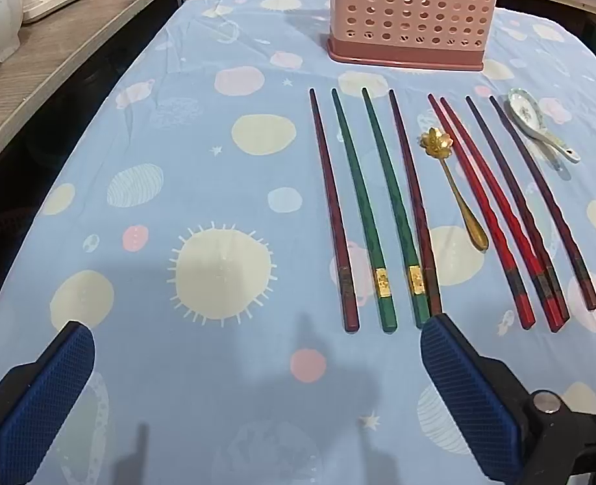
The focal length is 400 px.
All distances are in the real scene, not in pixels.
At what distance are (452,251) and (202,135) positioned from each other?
8.52 inches

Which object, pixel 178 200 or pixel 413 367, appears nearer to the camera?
pixel 413 367

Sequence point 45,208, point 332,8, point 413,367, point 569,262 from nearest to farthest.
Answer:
point 413,367, point 569,262, point 45,208, point 332,8

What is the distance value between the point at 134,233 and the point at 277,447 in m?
0.169

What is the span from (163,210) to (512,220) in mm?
251

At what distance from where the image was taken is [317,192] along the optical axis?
11.08 inches

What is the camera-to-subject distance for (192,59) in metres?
0.400

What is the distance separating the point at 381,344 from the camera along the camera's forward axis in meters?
0.213

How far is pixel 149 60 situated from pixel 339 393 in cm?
40.8

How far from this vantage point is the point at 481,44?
38.1 centimetres

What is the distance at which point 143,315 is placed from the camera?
22.1 centimetres

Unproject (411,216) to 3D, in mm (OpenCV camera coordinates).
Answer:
(79, -17, 269)

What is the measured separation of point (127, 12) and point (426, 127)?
0.420 m

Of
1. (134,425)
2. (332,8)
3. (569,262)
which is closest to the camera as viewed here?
(134,425)

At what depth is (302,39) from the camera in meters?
0.430

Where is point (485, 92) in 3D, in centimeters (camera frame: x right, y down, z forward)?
(20.1, -15.0, 36.5)

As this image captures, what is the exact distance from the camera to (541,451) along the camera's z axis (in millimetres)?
58

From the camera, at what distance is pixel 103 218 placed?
26.6 cm

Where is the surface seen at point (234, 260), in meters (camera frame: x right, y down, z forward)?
(-0.039, 0.011, 0.246)

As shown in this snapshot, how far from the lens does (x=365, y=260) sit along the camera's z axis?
24.6cm

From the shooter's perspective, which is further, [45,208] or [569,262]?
[45,208]

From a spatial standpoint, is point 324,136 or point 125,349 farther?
point 324,136

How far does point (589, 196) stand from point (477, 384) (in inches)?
11.54
